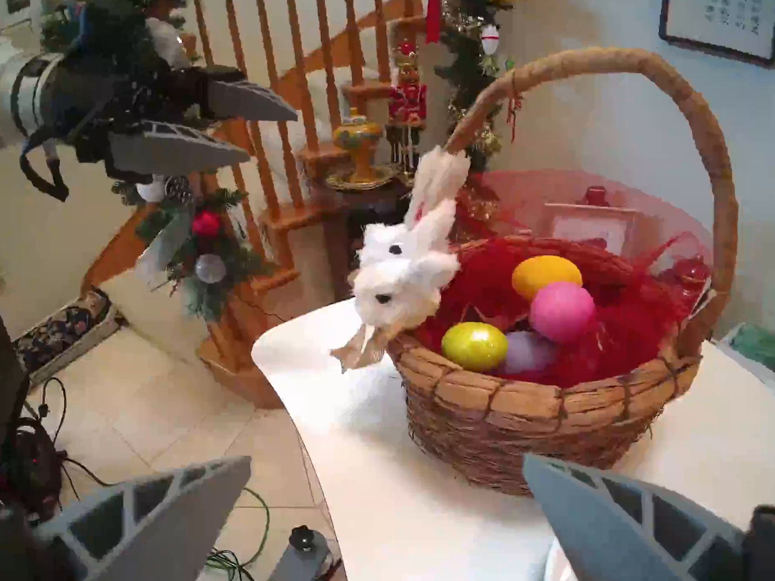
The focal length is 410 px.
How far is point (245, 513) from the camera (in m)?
1.166
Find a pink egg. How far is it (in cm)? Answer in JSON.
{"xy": [563, 311], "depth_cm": 24.6}
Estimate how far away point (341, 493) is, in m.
0.327
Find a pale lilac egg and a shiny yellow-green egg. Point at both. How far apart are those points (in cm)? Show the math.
Pale lilac egg: pixel (528, 352), depth ≈ 27.4 cm
Shiny yellow-green egg: pixel (473, 347), depth ≈ 26.6 cm
Offset across the image ≈ 4.0 cm
Depth offset = 27.4 - 26.6 = 0.8 cm
Straight-line distance = √(offset across the image² + depth offset²) = √(4.0² + 0.8²) = 4.1 cm
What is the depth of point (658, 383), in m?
0.229
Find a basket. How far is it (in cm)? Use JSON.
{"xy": [525, 409], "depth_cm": 22.8}
